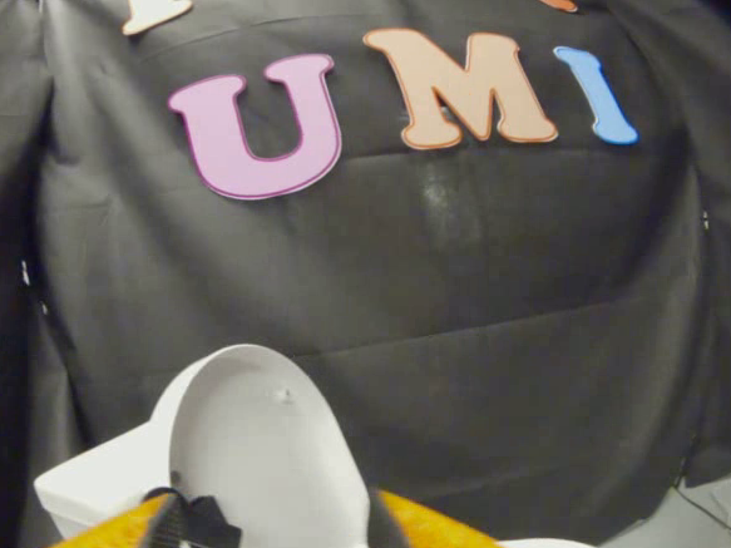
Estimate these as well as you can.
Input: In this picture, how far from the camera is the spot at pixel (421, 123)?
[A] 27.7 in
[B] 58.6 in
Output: A
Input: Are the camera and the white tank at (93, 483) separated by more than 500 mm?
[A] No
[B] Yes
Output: A
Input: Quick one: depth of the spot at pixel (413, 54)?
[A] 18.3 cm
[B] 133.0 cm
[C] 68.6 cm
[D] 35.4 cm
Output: C
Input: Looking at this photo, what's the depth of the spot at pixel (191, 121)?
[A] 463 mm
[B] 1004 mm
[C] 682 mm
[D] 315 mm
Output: C
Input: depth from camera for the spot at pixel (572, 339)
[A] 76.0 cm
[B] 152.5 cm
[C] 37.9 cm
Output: A
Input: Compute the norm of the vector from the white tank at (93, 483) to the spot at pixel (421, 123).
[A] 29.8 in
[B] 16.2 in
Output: A
